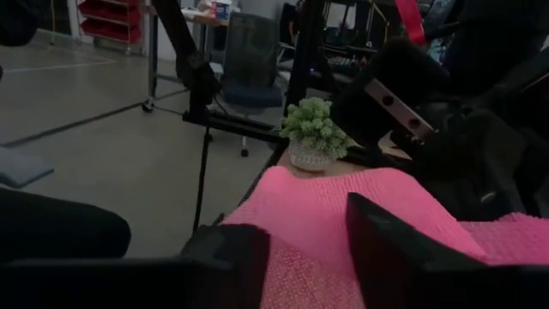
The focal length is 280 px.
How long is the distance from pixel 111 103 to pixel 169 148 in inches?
45.95

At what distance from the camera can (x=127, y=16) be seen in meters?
4.677

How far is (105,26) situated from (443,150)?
612.0 cm

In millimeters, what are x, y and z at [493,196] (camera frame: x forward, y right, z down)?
(119, 93, 17)

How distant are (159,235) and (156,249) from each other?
9.0cm

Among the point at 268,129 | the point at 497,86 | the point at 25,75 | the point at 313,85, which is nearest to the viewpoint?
the point at 497,86

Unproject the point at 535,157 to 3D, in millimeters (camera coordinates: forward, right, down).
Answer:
(146, 136, 0)

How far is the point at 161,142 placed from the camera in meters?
2.236

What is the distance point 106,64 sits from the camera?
421.1cm

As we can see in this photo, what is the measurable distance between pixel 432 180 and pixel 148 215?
1.556 metres

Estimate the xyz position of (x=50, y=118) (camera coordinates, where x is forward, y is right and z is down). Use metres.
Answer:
(2.295, -1.893, -0.322)

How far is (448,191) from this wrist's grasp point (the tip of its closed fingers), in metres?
0.085

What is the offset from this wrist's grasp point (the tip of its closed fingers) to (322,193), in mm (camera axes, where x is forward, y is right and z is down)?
(5, 8, -4)

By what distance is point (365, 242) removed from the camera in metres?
0.084

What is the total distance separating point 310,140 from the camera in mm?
525

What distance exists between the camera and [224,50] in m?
2.369

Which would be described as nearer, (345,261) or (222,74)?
(345,261)

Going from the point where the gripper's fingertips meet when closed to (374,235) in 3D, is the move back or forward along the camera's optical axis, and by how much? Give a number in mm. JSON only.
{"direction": "back", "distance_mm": 30}

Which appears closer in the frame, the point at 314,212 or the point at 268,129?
the point at 314,212

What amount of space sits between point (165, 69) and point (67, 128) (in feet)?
4.143

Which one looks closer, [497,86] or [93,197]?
[497,86]

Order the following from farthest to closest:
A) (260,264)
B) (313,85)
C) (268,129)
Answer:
1. (268,129)
2. (313,85)
3. (260,264)

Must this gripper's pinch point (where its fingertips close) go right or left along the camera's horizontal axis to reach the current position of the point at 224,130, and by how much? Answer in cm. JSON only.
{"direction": "left", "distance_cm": 14.9}

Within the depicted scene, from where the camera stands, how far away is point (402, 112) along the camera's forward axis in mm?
160

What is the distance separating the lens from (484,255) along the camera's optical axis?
9.2 cm

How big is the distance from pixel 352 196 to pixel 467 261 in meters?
0.045

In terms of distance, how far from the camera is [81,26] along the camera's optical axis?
16.115 feet
